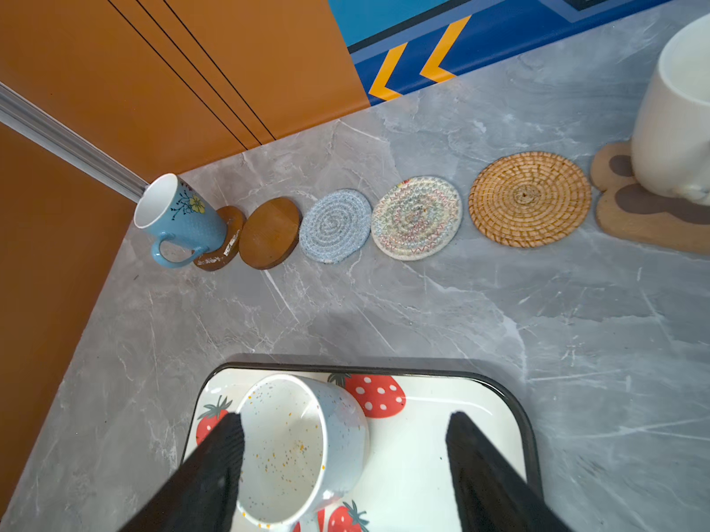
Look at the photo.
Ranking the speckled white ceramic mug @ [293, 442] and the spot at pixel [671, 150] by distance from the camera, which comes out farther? The speckled white ceramic mug @ [293, 442]
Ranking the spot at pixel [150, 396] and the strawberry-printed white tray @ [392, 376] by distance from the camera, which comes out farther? The spot at pixel [150, 396]
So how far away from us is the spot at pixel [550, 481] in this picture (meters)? Approx. 0.223 meters
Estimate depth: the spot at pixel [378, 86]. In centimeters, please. Approx. 47.1 centimeters
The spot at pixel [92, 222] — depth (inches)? Approx. 25.0 inches
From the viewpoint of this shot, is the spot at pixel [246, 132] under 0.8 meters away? Yes
